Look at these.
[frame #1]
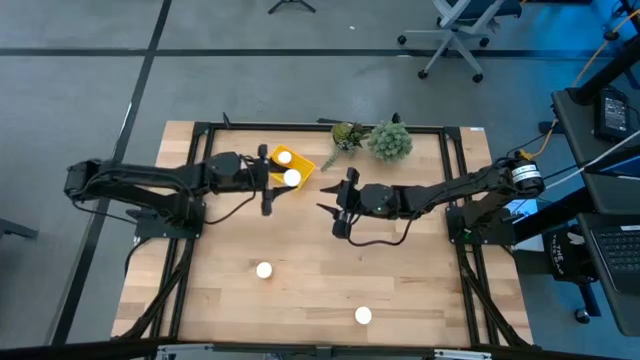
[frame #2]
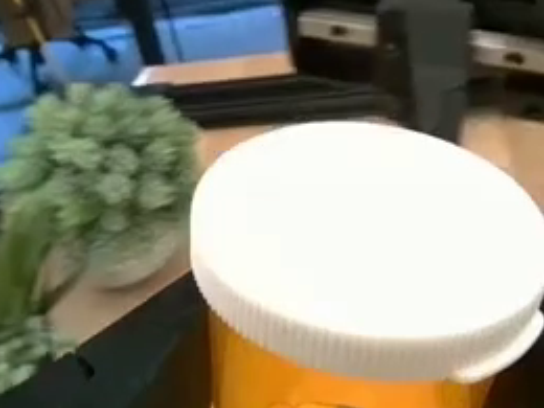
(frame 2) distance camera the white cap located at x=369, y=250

3.2 inches

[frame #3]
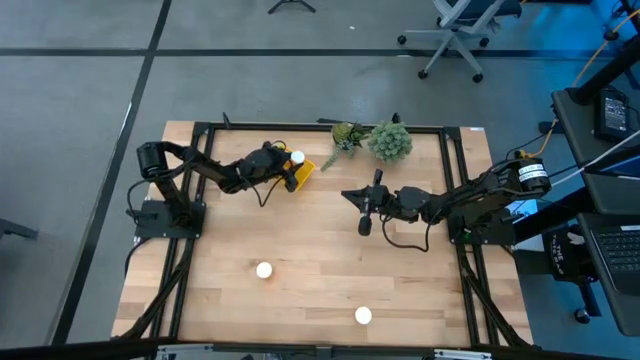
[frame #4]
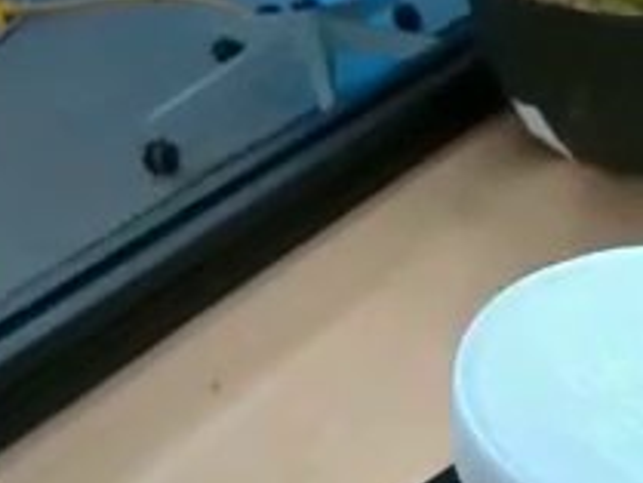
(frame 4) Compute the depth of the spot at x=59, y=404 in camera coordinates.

9.4 inches

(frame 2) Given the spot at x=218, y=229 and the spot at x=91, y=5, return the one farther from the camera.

the spot at x=91, y=5

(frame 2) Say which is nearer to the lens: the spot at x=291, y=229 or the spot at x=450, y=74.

the spot at x=291, y=229

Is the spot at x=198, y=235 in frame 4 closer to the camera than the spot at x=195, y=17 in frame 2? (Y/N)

Y

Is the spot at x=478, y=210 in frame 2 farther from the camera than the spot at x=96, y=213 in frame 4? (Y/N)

N

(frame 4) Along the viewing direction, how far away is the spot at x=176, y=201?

10.5 inches

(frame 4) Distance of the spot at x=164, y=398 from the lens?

9.2 inches

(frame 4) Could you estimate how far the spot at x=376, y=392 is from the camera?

8.7 inches

